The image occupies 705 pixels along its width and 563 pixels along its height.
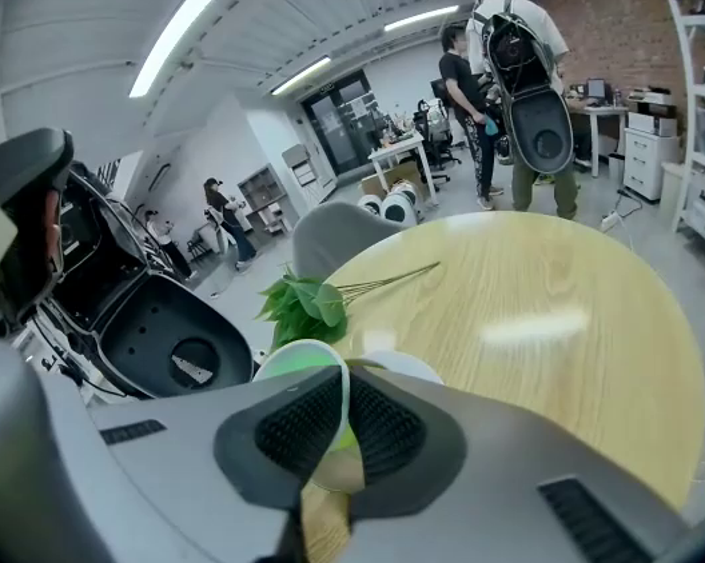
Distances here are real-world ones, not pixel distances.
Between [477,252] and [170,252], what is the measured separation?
4.70 meters

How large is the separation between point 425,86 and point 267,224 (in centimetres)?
495.1

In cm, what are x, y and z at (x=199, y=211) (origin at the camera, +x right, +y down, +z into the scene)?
(-364.6, -161.8, 391.3)

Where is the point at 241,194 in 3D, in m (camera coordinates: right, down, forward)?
(-2.275, -1.757, 3.547)

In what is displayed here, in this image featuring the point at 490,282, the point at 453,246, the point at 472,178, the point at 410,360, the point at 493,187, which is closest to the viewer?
the point at 410,360

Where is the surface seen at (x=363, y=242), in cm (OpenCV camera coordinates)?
(4.4, -15.3, 76.7)

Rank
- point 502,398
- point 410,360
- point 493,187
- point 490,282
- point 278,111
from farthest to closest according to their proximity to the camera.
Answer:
point 278,111, point 493,187, point 490,282, point 410,360, point 502,398

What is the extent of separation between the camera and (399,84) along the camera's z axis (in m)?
3.48

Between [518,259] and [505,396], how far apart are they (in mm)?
211

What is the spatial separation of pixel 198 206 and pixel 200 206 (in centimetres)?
9.0

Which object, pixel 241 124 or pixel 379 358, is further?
pixel 241 124

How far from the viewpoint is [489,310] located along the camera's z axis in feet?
0.77

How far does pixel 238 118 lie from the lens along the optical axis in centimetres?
261.2

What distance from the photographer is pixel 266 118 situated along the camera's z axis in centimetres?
304.9

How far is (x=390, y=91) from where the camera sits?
362.2 cm

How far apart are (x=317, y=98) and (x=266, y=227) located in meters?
3.73

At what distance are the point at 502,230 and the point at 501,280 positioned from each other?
0.447 ft

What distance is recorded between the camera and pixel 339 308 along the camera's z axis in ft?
0.99

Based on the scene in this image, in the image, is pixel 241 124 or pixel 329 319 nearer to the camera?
pixel 329 319

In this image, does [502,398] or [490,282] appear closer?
[502,398]

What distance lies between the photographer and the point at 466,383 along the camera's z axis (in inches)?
7.35

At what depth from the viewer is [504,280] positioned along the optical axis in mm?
253

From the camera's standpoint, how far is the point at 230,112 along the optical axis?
8.358 feet
